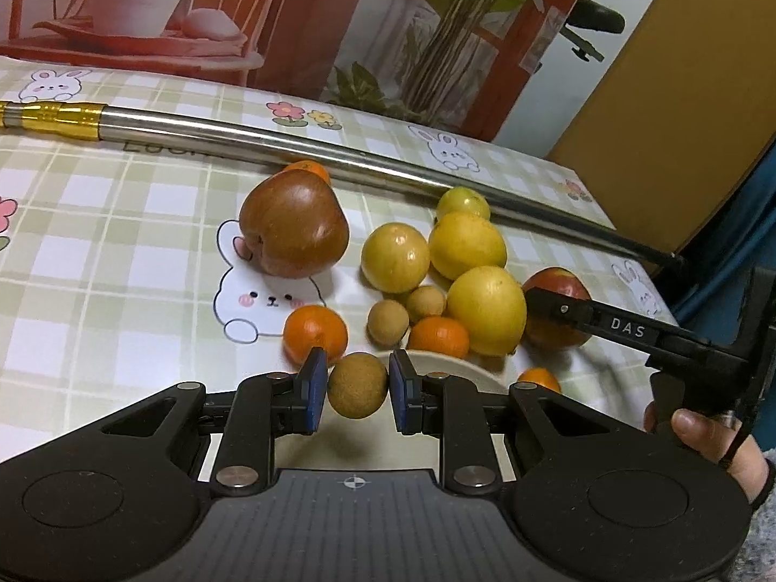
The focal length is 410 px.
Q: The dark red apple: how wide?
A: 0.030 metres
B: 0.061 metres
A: B: 0.061 metres
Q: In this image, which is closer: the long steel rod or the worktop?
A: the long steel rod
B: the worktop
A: B: the worktop
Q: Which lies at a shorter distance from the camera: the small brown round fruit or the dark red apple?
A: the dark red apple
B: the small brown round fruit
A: B: the small brown round fruit
